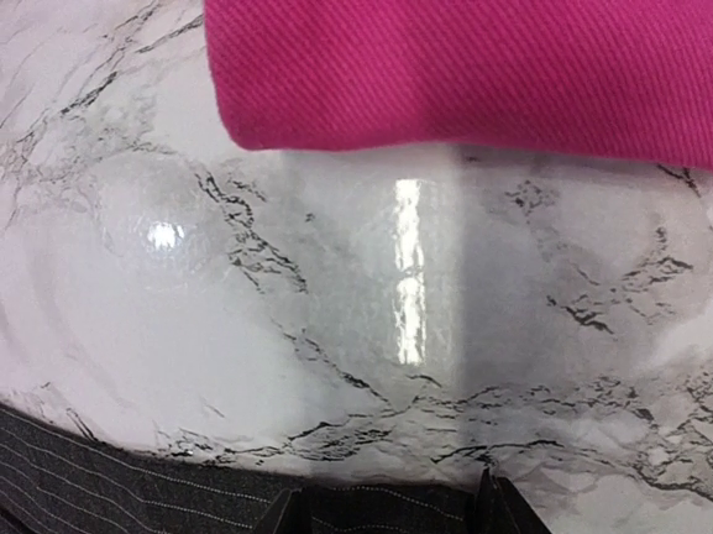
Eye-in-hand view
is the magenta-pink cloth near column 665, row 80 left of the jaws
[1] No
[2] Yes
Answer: [1]
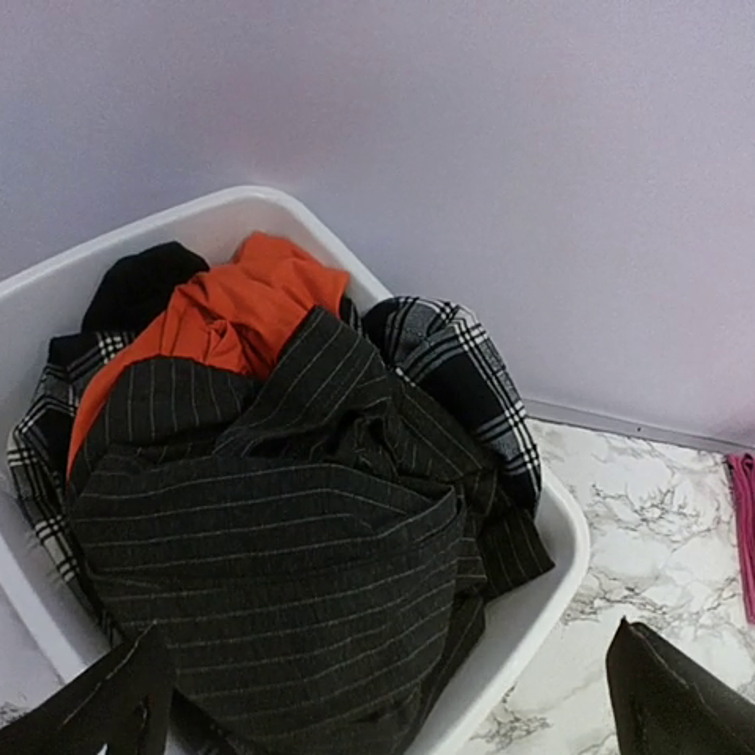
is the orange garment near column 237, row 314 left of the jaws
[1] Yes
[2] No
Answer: [1]
